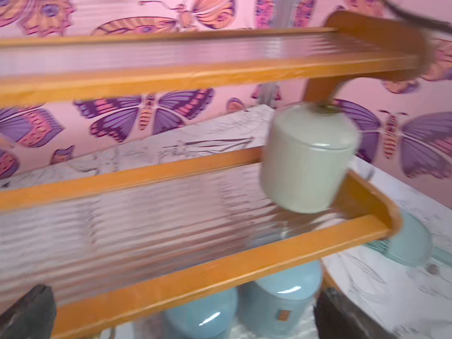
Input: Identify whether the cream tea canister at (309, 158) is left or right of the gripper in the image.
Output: right
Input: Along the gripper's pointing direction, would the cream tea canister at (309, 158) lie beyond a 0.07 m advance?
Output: yes
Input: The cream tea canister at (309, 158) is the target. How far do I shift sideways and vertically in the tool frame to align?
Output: 0.103 m right, 0.021 m down
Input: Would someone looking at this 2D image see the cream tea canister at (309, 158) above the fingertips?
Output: yes
